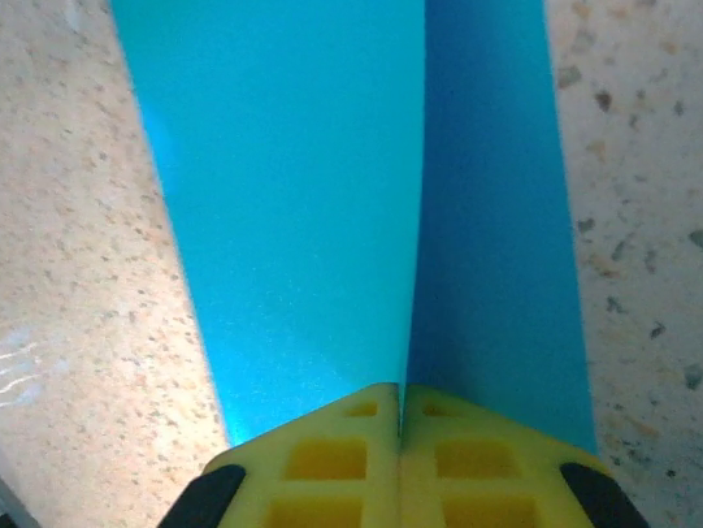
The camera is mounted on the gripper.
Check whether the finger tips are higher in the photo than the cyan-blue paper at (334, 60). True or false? false
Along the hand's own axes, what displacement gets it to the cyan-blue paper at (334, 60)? 1.2 centimeters to the left, 5.8 centimeters up, 2.4 centimeters forward
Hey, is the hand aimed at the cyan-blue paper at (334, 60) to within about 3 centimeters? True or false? false
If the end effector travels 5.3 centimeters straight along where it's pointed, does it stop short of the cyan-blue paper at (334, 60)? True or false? false
